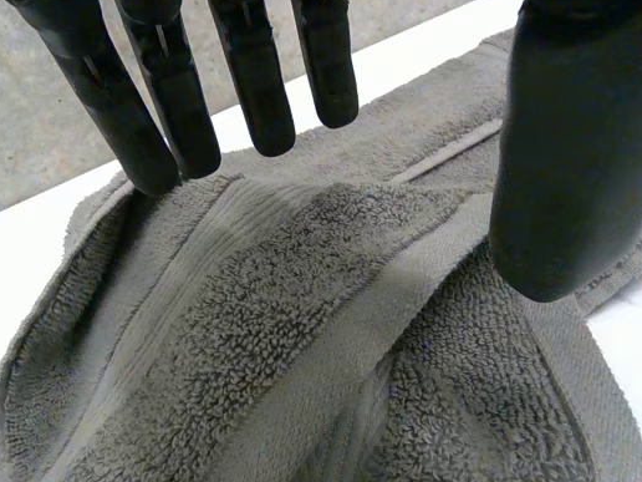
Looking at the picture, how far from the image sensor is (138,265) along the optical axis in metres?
0.206

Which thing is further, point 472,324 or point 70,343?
point 70,343

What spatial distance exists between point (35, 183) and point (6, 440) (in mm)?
471

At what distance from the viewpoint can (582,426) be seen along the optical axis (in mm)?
114

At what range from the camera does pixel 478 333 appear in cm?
15.7

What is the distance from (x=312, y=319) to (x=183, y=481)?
49 mm

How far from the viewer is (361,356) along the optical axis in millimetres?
124

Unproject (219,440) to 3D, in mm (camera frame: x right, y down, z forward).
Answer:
(-24, 47, 116)

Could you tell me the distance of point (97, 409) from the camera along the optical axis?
16.0 centimetres

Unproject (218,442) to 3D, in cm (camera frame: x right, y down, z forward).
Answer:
(-2.4, 4.8, 11.6)

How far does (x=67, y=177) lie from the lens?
1.923 ft

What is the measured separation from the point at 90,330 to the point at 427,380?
0.150 metres

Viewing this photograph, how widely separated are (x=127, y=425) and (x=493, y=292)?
0.124 meters

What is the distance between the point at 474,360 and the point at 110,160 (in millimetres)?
572

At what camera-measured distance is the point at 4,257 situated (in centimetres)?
42.1

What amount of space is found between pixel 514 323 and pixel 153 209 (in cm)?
15.7

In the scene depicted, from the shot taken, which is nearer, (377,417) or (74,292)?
(377,417)

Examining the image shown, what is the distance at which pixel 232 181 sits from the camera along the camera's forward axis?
0.666 ft

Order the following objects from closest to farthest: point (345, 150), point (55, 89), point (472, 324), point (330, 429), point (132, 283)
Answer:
point (330, 429), point (472, 324), point (132, 283), point (345, 150), point (55, 89)

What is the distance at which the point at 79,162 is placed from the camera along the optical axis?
0.588 m

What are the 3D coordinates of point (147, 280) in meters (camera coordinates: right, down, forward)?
(-0.069, 0.016, 0.193)

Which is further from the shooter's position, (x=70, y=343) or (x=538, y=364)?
(x=70, y=343)

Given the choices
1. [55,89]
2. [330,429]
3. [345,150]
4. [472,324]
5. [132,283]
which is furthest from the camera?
[55,89]
